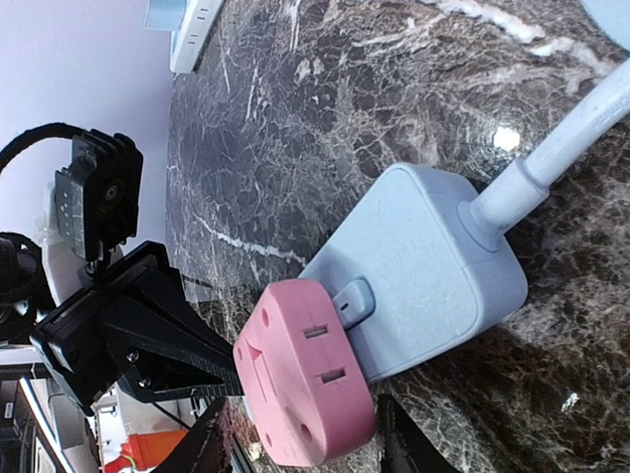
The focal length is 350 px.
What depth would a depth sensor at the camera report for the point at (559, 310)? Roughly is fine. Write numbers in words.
seven centimetres
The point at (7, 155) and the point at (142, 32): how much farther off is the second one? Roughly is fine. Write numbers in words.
forty-two centimetres
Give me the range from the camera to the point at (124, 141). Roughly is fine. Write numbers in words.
twelve centimetres
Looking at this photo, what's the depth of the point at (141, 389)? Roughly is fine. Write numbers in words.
sixteen centimetres
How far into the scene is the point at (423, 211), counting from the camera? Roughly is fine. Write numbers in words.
seven centimetres
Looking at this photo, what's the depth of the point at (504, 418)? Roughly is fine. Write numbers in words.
eight centimetres
